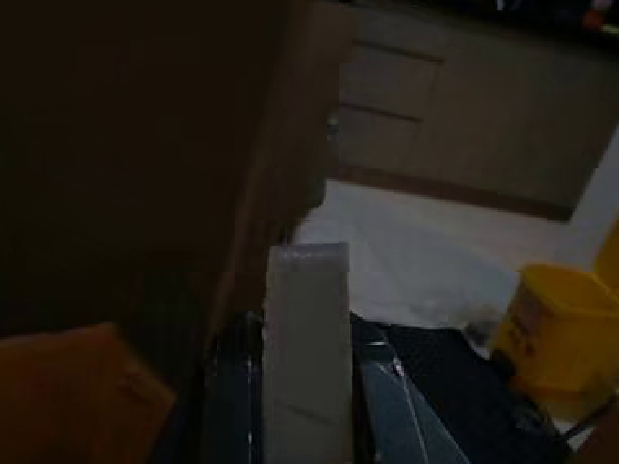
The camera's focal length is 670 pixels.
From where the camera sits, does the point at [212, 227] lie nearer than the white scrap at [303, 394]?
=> no
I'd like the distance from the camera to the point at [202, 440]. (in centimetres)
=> roughly 7 centimetres
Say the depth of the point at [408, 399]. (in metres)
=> roughly 0.08 metres
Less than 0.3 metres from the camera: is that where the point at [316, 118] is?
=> no
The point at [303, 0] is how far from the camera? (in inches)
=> roughly 22 inches
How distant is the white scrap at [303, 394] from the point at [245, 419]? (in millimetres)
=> roughly 8 millimetres
